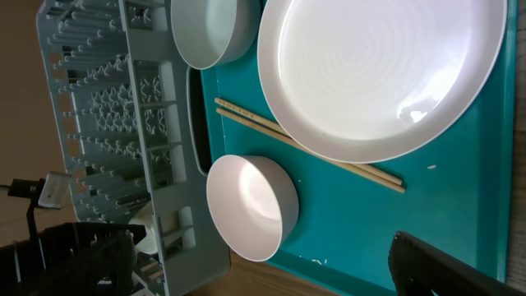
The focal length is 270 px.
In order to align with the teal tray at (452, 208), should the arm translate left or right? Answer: Right
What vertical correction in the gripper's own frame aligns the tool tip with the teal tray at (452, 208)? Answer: Down 5.0cm
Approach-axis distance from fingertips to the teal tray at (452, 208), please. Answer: 8.7cm
